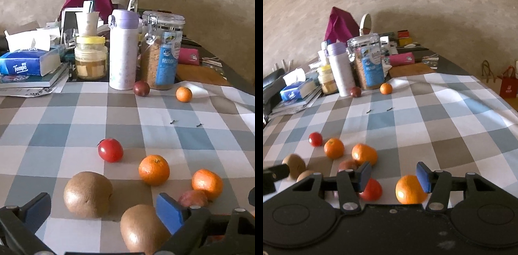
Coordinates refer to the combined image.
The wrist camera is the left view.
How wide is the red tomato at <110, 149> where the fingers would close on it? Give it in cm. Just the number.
4
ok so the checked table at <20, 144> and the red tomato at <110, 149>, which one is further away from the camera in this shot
checked table
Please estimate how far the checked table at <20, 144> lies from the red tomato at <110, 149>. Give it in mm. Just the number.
161
